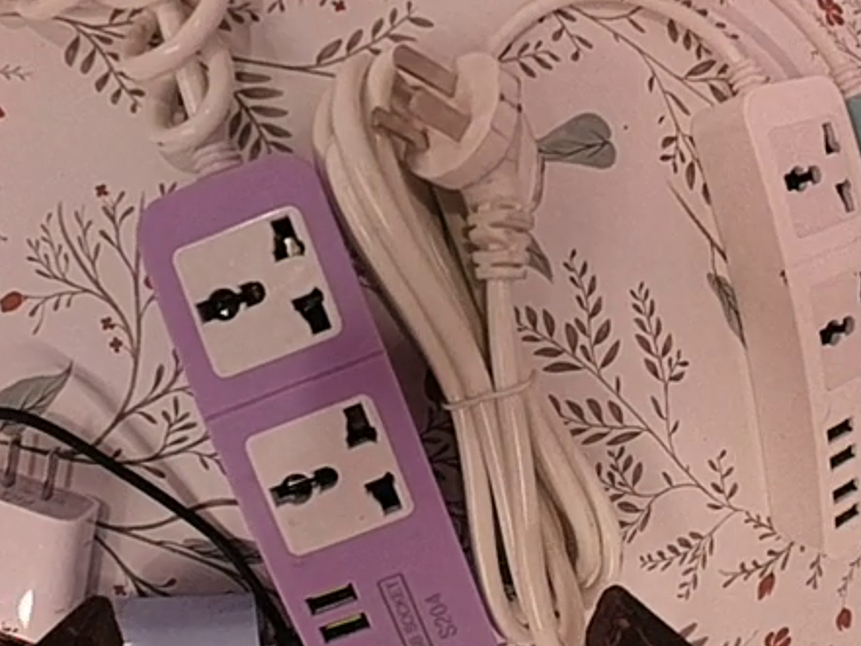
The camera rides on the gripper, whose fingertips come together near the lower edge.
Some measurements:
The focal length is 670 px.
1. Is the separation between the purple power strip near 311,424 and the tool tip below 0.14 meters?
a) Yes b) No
a) Yes
